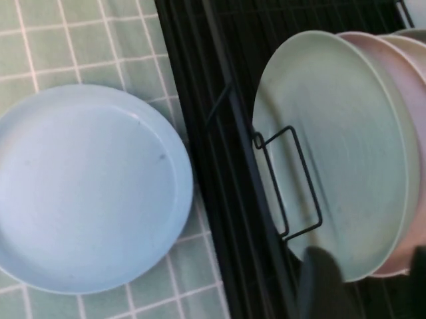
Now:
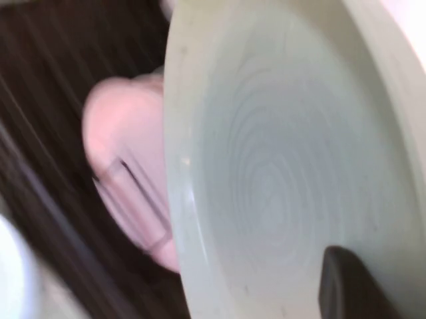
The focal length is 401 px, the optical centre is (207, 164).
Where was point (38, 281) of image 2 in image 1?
[187, 223]
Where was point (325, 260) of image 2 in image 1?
on the gripper
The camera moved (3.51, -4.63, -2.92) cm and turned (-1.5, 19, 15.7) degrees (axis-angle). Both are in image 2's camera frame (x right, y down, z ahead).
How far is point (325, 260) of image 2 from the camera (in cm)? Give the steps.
Same point in image 1: it moves with the camera, so can't triangulate
Depth by eye ≈ 10.9 cm
